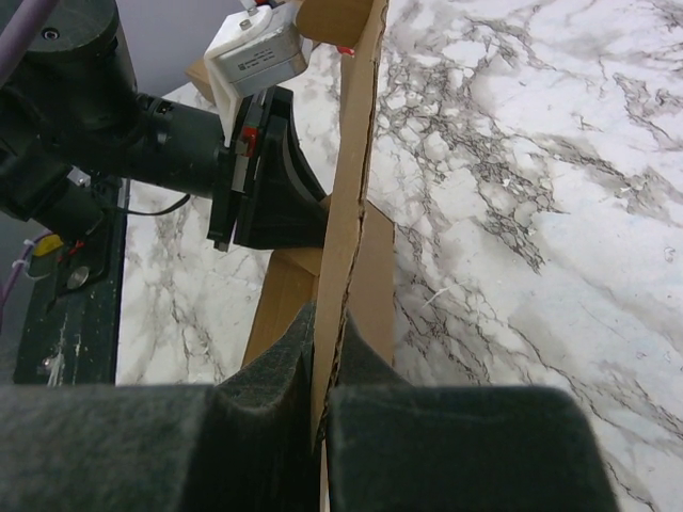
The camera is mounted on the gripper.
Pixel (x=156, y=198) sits 52.6 cm from the camera.
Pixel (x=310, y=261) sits 33.0 cm from the camera.
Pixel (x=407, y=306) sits 32.7 cm from the camera.
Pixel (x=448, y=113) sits 42.5 cm from the camera.
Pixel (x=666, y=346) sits 25.3 cm from the camera.
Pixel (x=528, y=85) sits 40.8 cm from the camera.
